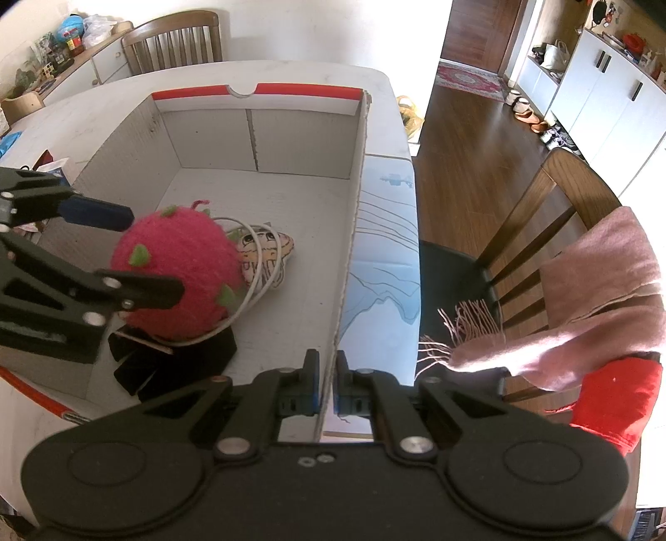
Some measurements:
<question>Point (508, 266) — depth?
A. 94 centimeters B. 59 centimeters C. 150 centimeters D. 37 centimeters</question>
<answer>B.</answer>
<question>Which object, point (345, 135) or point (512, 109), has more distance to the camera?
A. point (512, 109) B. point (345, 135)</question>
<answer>A.</answer>
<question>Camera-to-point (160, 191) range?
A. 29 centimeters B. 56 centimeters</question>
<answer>A.</answer>
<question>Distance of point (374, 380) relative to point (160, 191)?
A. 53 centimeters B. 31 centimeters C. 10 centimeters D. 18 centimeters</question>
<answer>B.</answer>
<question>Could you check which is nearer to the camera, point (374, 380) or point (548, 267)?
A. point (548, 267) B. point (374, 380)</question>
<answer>B.</answer>
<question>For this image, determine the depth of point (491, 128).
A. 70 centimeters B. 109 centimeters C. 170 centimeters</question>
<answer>C.</answer>
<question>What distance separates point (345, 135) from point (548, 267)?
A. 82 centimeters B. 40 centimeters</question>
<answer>B.</answer>
